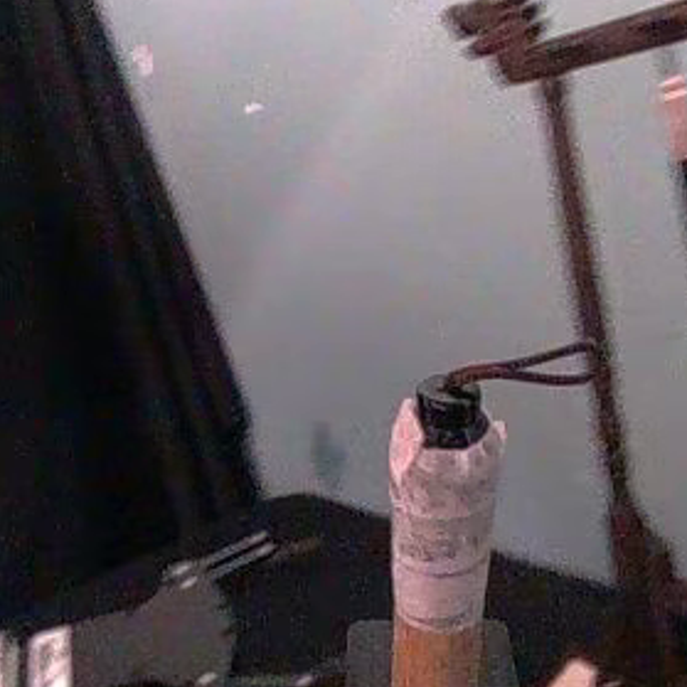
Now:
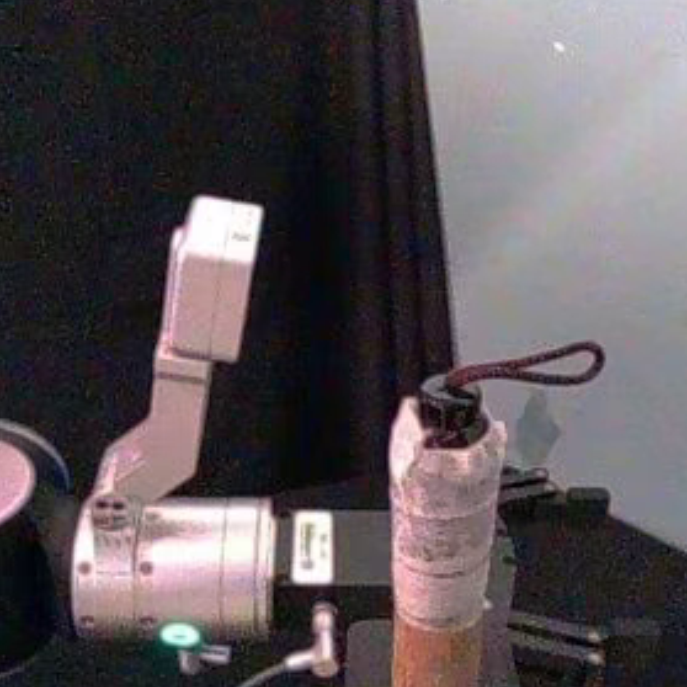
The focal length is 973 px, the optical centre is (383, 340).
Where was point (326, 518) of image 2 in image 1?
[63, 634]
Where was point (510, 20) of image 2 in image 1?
[209, 88]
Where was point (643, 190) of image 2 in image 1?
[352, 228]
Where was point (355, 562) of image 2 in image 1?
[95, 669]
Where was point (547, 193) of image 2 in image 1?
[279, 241]
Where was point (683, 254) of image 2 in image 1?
[396, 280]
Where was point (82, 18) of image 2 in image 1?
out of view
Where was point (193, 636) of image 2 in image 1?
out of view
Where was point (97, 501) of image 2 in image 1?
out of view
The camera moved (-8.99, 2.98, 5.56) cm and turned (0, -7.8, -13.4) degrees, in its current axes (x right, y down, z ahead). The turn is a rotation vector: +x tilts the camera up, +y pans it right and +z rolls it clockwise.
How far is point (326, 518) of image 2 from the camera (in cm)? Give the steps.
In image 1: (63, 634)
Lens distortion: small
Without the rotation = (63, 634) rotated by (0, 7.8, 13.4) degrees = (147, 559)
Disparity in x = 147 - 326 = -179 px
Pixels from centre = 147 - 383 = -236 px
Depth = (focal length × move right - pixels from centre × move ahead) / disparity = (973 × (-8.99) - (-236) × 5.56) / (-179) = (-8747.27 - (-1312.16)) / (-179) = -7435.11 / (-179) = 41.5 cm
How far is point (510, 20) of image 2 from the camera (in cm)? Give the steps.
In image 1: (209, 88)
Lens distortion: small
Without the rotation = (209, 88) rotated by (0, 7.8, 13.4) degrees = (404, 73)
Disparity in x = 404 - 510 = -106 px
Pixels from centre = 404 - 383 = 21 px
Depth = (focal length × move right - pixels from centre × move ahead) / disparity = (973 × (-8.99) - 21 × 5.56) / (-106) = (-8747.27 - 116.76) / (-106) = -8864.03 / (-106) = 83.6 cm
